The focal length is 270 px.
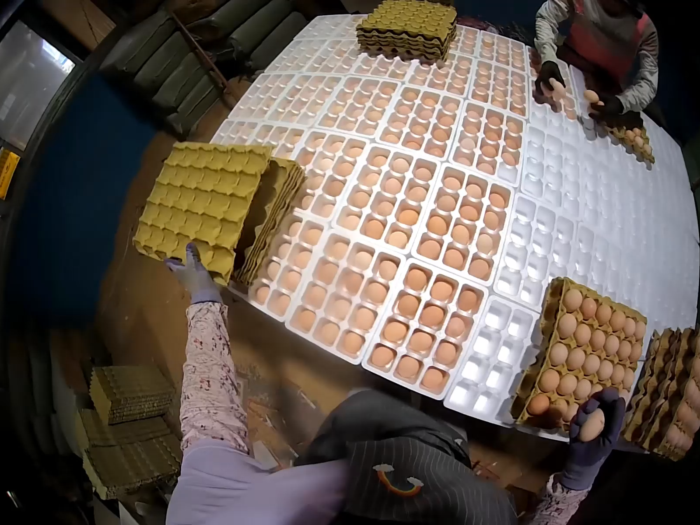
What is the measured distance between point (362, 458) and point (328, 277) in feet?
1.32

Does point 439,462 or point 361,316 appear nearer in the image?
point 439,462

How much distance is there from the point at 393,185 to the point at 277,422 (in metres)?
1.44

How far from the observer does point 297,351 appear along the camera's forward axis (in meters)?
1.42

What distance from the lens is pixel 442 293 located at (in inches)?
21.72

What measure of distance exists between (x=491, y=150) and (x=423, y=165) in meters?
0.19

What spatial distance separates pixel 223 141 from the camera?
74.8cm

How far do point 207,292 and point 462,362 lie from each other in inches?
18.88

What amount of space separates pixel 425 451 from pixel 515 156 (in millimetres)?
668

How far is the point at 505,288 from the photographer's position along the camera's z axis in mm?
512

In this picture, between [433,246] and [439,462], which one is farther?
[433,246]

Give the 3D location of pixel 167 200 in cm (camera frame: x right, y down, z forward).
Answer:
(-40.7, -13.8, 49.0)

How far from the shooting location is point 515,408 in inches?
15.58

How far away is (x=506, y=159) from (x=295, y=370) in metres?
1.39

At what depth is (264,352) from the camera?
143.8cm

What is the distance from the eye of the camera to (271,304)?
0.60 metres

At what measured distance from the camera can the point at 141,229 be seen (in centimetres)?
48.0

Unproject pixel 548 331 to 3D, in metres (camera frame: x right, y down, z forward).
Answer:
(0.387, 0.135, 0.404)

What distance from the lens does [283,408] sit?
133.7 cm

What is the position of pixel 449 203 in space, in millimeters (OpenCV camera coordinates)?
(224, -131, 564)
